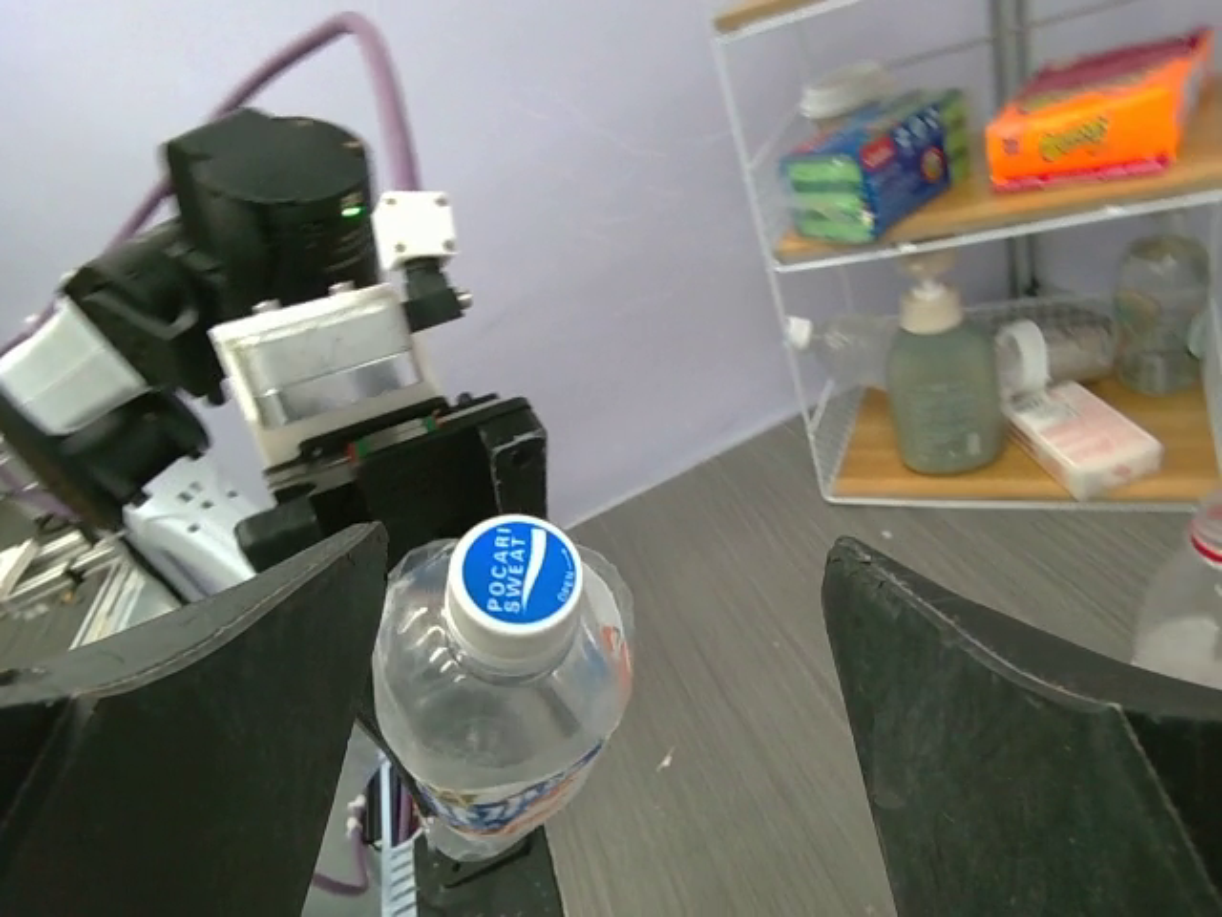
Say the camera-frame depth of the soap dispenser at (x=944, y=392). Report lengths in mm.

approximately 599 millimetres

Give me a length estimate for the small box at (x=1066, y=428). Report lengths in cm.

approximately 11 centimetres

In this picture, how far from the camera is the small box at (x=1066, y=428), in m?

approximately 0.61 metres

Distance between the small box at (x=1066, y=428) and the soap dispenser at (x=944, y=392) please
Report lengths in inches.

approximately 4 inches

